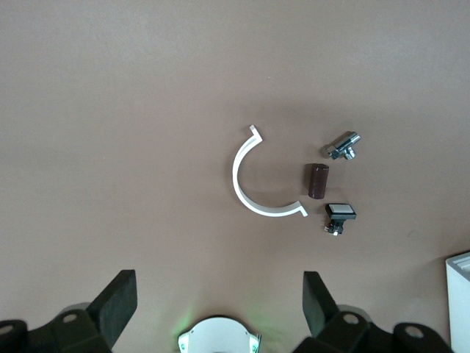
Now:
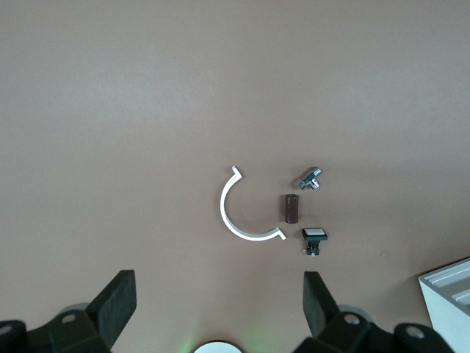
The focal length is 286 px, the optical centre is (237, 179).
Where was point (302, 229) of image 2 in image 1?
[327, 204]
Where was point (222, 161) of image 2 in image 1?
[238, 118]
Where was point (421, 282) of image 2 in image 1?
[448, 266]
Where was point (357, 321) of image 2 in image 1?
on the gripper
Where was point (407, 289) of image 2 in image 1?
[431, 272]
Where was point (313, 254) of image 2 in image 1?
[335, 232]
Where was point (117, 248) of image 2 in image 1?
[106, 217]
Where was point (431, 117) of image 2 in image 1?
out of view
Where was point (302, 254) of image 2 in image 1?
[323, 232]
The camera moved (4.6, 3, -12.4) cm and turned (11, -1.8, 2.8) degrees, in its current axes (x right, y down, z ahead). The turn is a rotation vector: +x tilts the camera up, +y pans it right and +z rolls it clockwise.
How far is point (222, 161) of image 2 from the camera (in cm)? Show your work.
In image 1: (238, 118)
Lens distortion: small
Without the rotation = (238, 118) rotated by (-11, 1.8, -2.8) degrees = (245, 174)
Disparity in x = 245 − 222 = 23 px
Pixels from centre = 245 − 237 = 8 px
Depth = (focal length × move right − pixels from centre × move ahead) / disparity = (286 × 4.6 − 8 × (-12.4)) / 23 = (1315.6 − (-99.2)) / 23 = 1414.8 / 23 = 61.5 cm
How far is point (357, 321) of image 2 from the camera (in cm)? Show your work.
In image 1: it moves with the camera, so can't triangulate
Depth ≈ 10.2 cm
